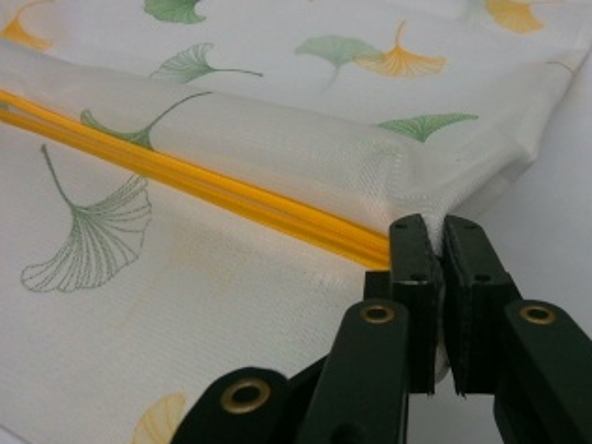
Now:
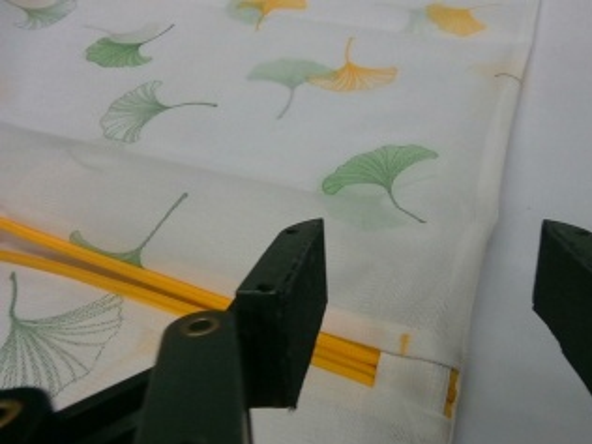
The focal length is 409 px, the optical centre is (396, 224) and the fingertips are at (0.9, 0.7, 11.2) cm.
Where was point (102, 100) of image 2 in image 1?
[154, 53]
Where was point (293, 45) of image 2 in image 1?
[340, 22]
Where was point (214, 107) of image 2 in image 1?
[260, 77]
